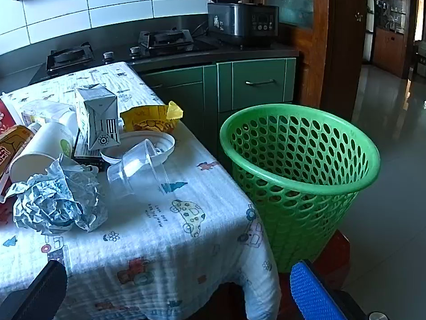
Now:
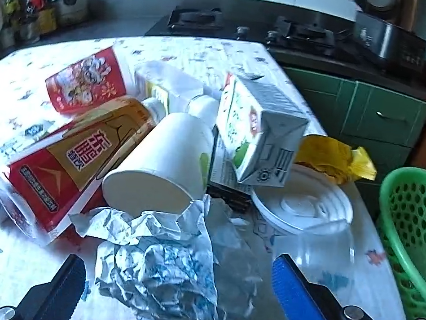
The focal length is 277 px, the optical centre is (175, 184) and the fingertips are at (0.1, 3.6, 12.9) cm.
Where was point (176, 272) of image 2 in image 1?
[49, 191]
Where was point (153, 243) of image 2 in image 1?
[36, 183]
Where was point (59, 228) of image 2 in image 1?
out of view
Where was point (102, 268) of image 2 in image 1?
[16, 211]
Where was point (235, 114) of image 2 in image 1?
[82, 113]
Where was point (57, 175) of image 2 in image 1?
out of view
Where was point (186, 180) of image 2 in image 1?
[51, 152]
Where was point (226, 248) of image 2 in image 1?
[72, 172]
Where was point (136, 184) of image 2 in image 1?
[25, 162]
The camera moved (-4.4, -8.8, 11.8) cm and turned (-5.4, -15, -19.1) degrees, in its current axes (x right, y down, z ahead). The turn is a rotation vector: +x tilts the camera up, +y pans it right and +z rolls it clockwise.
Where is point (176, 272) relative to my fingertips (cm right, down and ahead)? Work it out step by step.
Same point in image 1: (49, 191)
Lens distortion: large, but it has little effect on this depth
Without the rotation = (49, 191) rotated by (5.4, 15, 19.1) degrees = (135, 138)
Shift in y = 138 − 272 = -134 px
Pixels from centre = 138 − 184 = -46 px
Depth = (focal length × move down − pixels from centre × move ahead) ÷ shift = (277 × (-8.8) − (-46) × 11.8) ÷ (-134) = (-2437.6 − (-542.8)) ÷ (-134) = -1894.8 ÷ (-134) = 14.1 cm
Right of the camera ≈ 0.1 cm
Down from the camera ≈ 4.7 cm
From the fingertips = (right, down, depth) − fingertips = (0.1, 4.7, 14.1) − (0.1, 3.6, 12.9) = (0.0, 1.1, 1.2) cm
Would the fingertips close on that exact spot? maybe
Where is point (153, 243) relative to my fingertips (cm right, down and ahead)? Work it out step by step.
Same point in image 1: (36, 183)
Lens distortion: too large to triangulate
Estimated depth ≈ 14.3 cm
Right of the camera = (x − centre x) × depth ÷ focal length = (153 − 175) × 14.3 ÷ 277 = -1.1 cm
Down from the camera = (y − centre y) × depth ÷ focal length = (243 − 184) × 14.3 ÷ 277 = 3.0 cm
From the fingertips = (right, down, depth) − fingertips = (-1.1, 3.0, 14.3) − (0.1, 3.6, 12.9) = (-1.2, -0.6, 1.4) cm
Would the fingertips close on that exact spot? maybe
